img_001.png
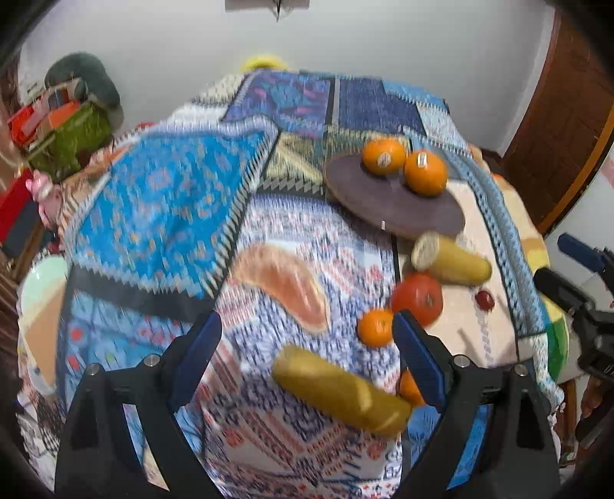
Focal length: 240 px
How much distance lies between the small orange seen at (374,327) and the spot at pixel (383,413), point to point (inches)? 2.7
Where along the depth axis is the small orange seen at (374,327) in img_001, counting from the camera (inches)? 6.8
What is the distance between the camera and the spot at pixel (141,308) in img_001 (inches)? 7.4
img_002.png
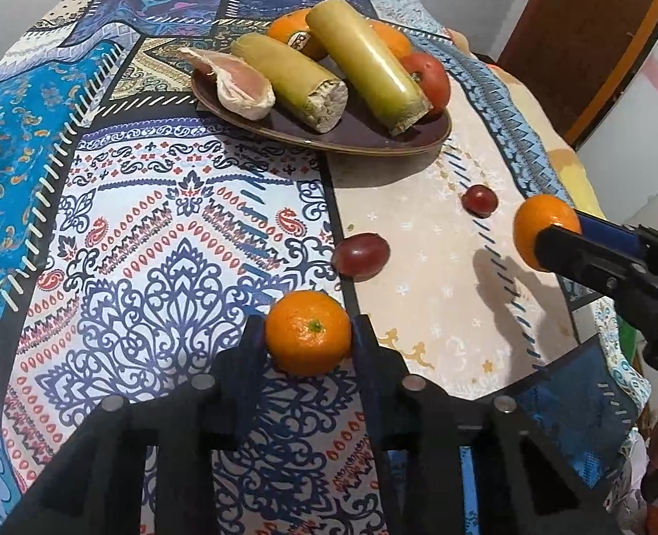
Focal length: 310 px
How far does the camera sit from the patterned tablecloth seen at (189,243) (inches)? 5.5
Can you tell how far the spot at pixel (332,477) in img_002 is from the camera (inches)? 4.1
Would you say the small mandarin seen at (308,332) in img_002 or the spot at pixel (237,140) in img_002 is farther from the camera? spot at pixel (237,140) in img_002
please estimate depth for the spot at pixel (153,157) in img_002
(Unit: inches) 5.9
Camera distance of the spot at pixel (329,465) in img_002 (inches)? 4.2
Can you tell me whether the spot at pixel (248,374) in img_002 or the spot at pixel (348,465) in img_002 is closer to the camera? spot at pixel (248,374) in img_002
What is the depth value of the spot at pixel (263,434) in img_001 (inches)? 5.0
